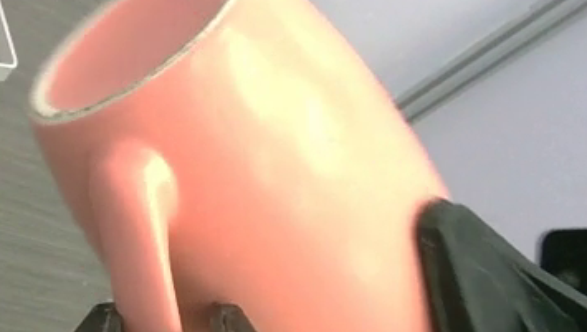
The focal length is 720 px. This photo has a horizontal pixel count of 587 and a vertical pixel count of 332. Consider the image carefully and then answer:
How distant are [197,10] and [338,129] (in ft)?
0.125

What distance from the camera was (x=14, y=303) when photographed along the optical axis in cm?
40.3

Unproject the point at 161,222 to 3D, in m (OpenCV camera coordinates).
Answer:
(-0.023, 0.010, 0.123)

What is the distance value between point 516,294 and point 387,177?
53 millimetres

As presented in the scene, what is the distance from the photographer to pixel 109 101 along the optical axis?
122 millimetres

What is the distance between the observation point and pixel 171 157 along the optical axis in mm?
125

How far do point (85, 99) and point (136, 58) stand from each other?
1.5 centimetres

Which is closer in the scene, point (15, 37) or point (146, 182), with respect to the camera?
point (146, 182)

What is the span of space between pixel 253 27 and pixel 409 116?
81.0 cm

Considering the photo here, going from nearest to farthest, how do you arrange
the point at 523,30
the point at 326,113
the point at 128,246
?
the point at 128,246 → the point at 326,113 → the point at 523,30

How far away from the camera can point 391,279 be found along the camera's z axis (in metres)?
0.153

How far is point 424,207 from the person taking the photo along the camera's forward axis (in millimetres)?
164

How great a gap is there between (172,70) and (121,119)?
0.48 inches

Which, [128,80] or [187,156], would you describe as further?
[128,80]

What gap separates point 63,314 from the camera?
1.405 ft

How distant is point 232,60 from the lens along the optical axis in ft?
0.419

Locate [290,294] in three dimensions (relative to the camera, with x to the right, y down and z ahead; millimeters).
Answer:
(-1, 25, 139)

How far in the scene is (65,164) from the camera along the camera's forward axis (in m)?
0.128

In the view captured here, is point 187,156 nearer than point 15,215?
Yes

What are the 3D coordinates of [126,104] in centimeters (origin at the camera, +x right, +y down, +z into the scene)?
(-2.9, -1.1, 12.1)

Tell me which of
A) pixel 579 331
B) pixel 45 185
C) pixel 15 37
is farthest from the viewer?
pixel 15 37

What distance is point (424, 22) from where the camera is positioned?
0.845 m
